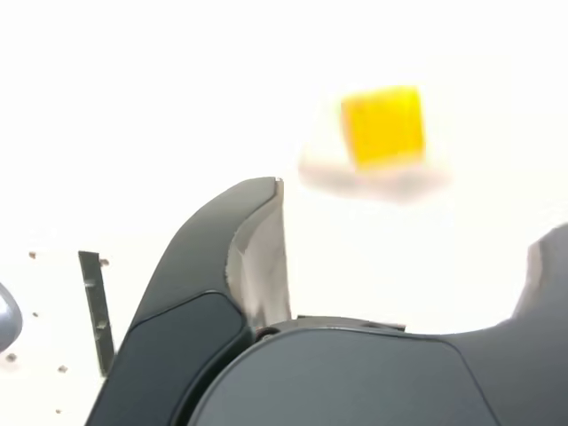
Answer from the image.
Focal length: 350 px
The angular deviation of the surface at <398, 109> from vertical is 79°.
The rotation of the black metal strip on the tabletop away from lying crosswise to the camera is 85°.
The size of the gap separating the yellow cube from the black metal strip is 9 in.
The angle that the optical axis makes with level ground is 66°.
